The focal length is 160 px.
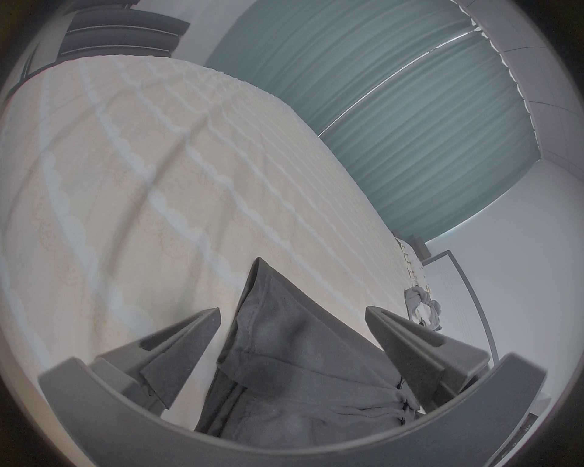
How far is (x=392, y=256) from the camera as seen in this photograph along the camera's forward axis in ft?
2.498

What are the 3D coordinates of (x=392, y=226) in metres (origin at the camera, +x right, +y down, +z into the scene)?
(1.157, -0.086, 1.632)

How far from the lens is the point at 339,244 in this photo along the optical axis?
1.059ft

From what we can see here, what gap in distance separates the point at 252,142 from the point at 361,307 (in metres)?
0.373

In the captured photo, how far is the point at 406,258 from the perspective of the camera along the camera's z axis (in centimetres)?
116.0

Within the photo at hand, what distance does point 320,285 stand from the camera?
21.0cm

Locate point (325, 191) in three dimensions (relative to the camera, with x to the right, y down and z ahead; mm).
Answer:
(95, -119, 429)

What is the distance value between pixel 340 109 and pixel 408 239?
5.335 feet

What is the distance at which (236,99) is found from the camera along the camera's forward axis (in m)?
0.337

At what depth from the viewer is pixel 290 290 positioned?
0.160 meters

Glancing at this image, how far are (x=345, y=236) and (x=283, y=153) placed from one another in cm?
24.8

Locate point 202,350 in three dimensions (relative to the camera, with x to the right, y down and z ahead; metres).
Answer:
(-0.051, 0.066, 0.070)

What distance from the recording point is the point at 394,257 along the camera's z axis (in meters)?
0.812

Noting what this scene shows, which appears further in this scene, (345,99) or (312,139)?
(345,99)

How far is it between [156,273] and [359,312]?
0.946ft

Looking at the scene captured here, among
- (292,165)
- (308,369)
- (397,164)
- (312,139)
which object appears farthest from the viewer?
(397,164)

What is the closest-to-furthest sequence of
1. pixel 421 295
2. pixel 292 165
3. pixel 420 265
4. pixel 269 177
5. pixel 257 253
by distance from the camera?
1. pixel 257 253
2. pixel 269 177
3. pixel 292 165
4. pixel 421 295
5. pixel 420 265

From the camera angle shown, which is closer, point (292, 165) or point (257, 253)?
point (257, 253)

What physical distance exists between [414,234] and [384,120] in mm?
1303

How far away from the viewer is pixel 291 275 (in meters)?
0.181

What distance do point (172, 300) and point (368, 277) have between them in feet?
1.267

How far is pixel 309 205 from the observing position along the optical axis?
306 millimetres

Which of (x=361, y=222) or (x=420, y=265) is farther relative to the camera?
(x=420, y=265)
